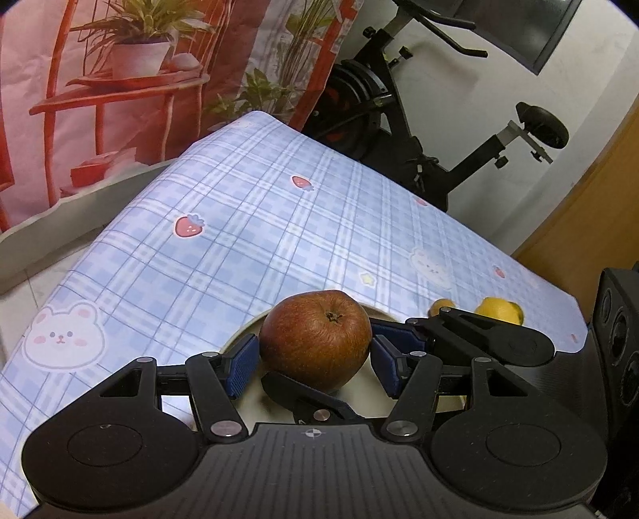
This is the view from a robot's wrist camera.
depth at the surface at (129, 107)	0.50 m
depth at the surface at (234, 117)	0.79 m
depth at the surface at (350, 129)	1.10 m
depth at the surface at (120, 357)	0.15 m
depth at the surface at (281, 369)	0.14 m
depth at the surface at (356, 319)	0.14 m
the surface at (360, 107) z distance from camera	1.00 m
the surface at (234, 117) / the surface at (356, 319) distance	0.85 m
